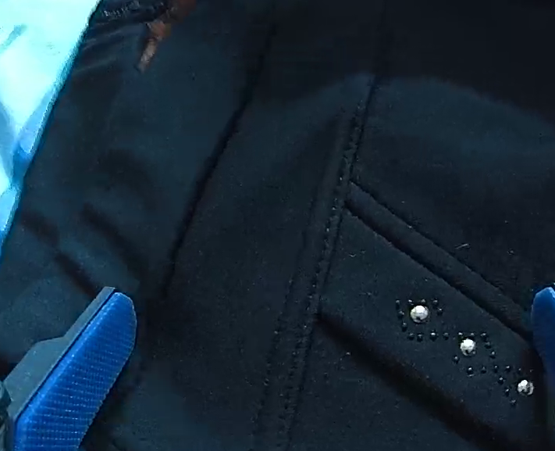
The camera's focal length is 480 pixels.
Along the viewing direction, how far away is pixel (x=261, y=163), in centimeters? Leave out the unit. 13.6
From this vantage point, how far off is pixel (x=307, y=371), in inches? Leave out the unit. 4.4
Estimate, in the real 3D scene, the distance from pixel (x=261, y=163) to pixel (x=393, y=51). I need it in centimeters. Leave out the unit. 5.7
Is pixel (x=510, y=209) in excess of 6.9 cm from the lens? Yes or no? Yes
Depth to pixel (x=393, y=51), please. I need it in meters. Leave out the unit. 0.145
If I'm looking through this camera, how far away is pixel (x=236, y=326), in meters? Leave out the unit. 0.118
